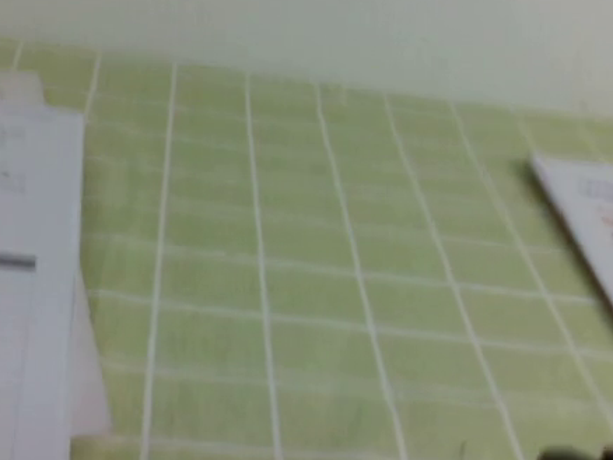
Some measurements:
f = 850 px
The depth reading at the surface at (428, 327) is 40.6 cm.
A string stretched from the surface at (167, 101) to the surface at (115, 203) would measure 11.7 cm.
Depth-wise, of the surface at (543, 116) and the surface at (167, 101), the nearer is the surface at (167, 101).
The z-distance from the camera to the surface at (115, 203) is 42.1 cm.
